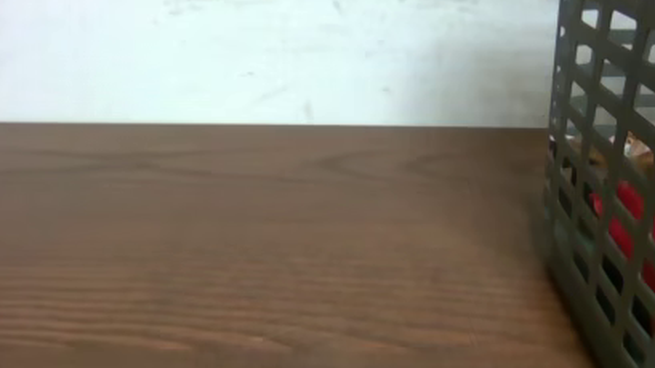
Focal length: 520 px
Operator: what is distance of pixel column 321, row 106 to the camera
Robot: Relative to the camera, pixel column 321, row 106 sits at a depth of 62.4 centimeters.
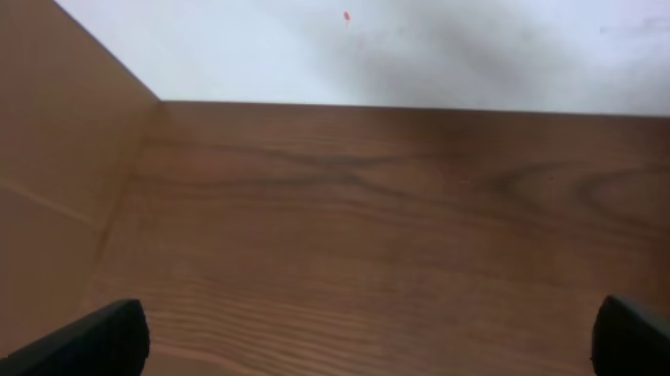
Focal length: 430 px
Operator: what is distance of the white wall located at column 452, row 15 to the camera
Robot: Relative to the camera, the white wall located at column 452, row 15 sits at a depth of 41.5 centimeters.
